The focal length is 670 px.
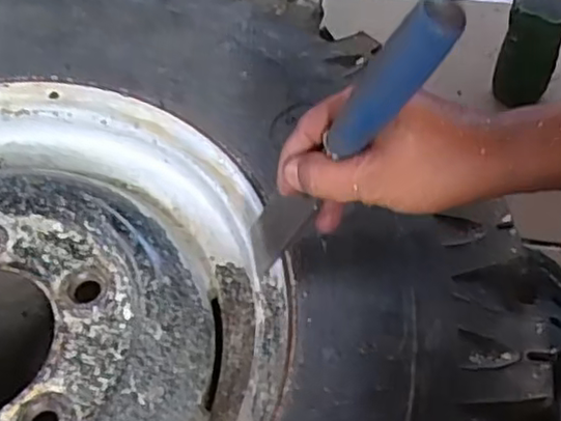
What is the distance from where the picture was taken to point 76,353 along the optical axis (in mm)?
492

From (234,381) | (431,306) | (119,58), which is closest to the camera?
(431,306)

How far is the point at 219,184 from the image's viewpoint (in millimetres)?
540

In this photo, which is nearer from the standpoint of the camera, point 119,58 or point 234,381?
point 234,381

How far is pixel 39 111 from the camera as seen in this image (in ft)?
1.954

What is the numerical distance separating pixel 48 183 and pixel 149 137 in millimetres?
85

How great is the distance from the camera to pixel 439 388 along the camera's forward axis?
40.3 cm

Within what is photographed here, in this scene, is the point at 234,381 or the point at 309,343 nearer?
the point at 309,343

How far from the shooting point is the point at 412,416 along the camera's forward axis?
39.3 centimetres

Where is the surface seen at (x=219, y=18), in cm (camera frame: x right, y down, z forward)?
(-4.9, -16.2, 57.7)

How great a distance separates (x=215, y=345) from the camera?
1.685ft

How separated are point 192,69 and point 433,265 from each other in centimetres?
25.8

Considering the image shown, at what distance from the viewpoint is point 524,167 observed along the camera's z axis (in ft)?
1.067

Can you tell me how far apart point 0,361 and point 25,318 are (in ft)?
0.141

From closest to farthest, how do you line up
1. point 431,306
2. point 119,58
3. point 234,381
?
point 431,306 → point 234,381 → point 119,58

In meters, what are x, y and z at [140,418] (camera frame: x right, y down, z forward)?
(-0.087, 0.134, 0.451)

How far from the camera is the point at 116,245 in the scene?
1.730ft

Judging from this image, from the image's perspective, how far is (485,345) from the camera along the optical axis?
0.423 m

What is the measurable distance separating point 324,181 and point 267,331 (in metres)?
0.153

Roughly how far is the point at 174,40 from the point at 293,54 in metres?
0.100

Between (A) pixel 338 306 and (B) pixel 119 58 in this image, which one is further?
(B) pixel 119 58

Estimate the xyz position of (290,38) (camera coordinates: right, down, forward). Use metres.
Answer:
(0.011, -0.146, 0.573)

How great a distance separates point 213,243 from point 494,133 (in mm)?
284
